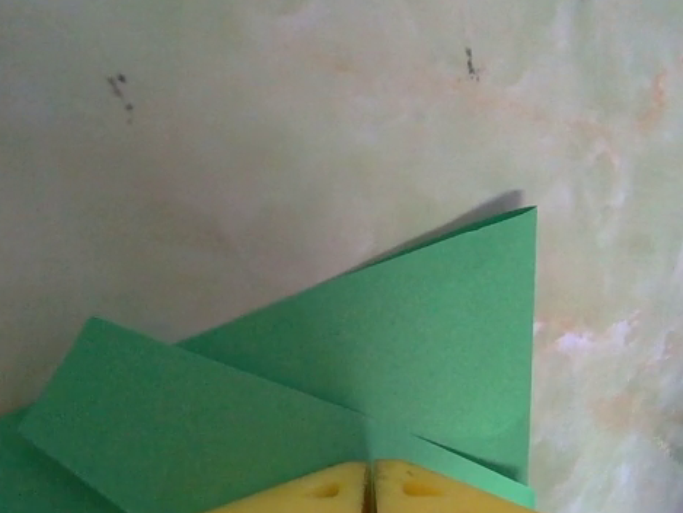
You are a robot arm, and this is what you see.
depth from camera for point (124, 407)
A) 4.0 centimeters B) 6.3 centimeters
B)
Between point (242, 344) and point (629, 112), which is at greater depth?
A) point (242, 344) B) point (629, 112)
B)
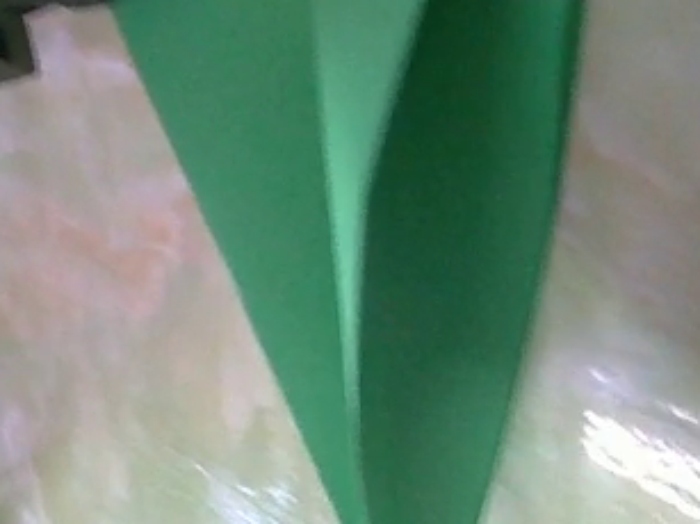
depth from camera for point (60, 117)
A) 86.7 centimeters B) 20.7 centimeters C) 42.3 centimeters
B)
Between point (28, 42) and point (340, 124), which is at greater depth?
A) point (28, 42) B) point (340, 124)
A)
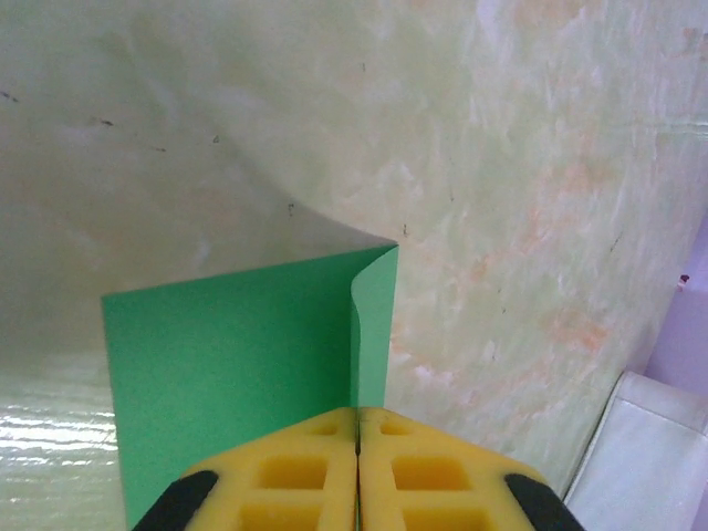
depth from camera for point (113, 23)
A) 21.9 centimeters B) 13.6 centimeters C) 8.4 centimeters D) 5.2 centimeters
C)
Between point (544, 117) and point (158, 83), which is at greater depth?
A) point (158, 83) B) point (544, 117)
B)
